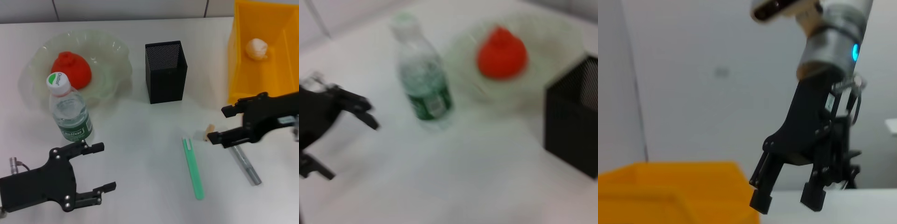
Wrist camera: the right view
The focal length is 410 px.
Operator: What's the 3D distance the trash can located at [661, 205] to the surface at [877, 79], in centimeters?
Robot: 234.7 cm
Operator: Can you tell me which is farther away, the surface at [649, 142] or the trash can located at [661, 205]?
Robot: The surface at [649, 142]
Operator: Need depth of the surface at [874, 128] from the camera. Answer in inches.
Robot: 104.4 in
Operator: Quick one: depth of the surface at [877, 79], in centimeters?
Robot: 261.5 cm
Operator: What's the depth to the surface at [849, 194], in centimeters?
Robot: 77.0 cm
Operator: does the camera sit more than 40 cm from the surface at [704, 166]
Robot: Yes
